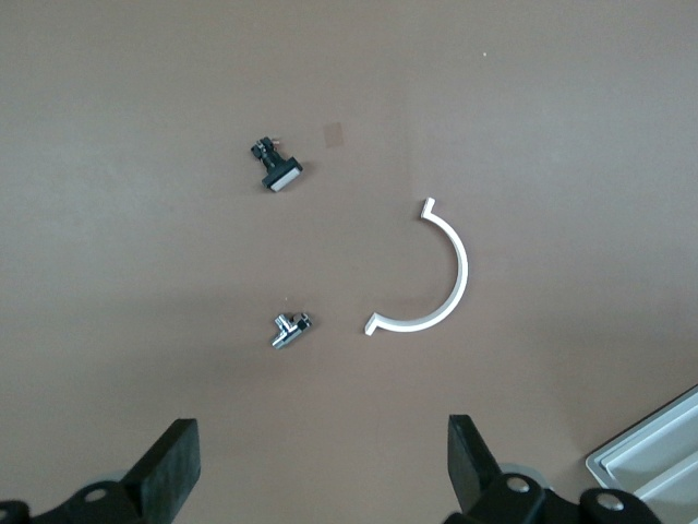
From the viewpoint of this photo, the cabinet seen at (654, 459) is 560 millimetres away.
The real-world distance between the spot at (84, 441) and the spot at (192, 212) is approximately 370 millimetres.
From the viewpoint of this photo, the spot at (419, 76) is 532 millimetres away.
